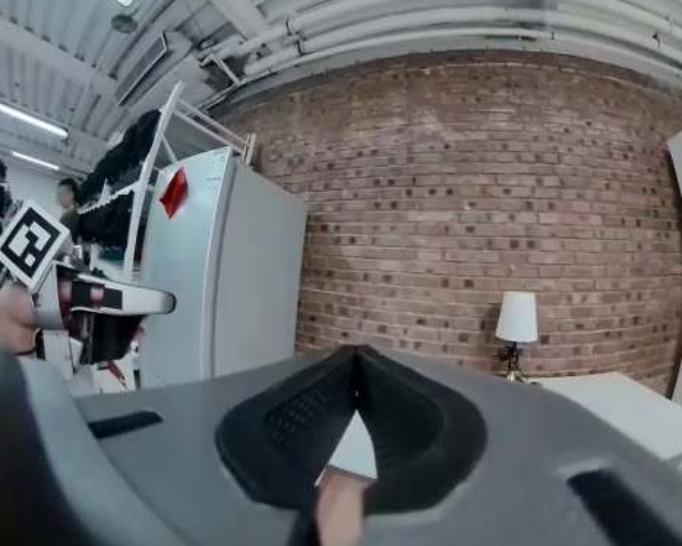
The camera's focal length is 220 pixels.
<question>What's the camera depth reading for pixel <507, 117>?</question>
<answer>75.2 cm</answer>
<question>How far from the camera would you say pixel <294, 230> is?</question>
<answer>102.0 cm</answer>
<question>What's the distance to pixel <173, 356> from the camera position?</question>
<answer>67.5 cm</answer>
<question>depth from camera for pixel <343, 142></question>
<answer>110.2 cm</answer>
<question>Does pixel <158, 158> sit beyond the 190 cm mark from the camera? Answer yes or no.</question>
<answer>no</answer>
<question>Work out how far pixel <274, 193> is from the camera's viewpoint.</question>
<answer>84.1 cm</answer>
